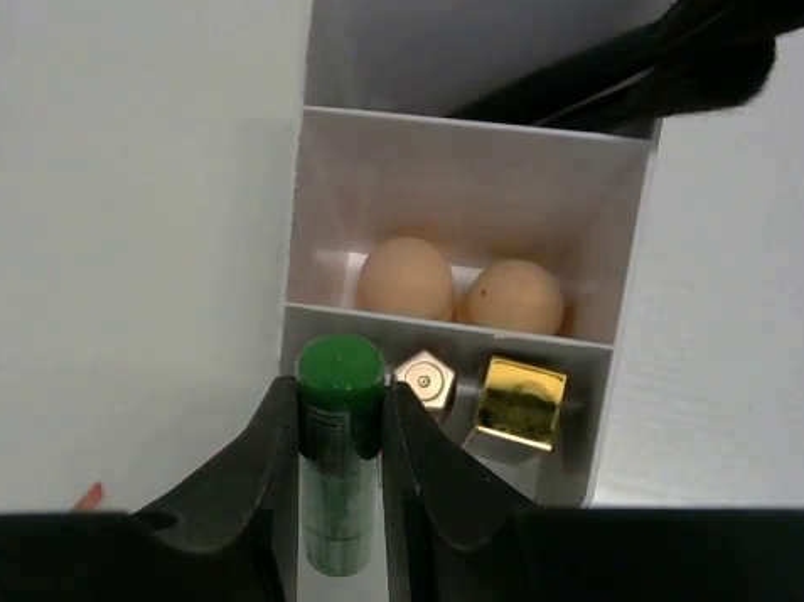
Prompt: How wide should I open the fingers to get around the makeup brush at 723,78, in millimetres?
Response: 12 millimetres

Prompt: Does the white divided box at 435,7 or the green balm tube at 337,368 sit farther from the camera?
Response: the white divided box

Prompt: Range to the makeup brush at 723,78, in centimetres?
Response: 14.1 centimetres

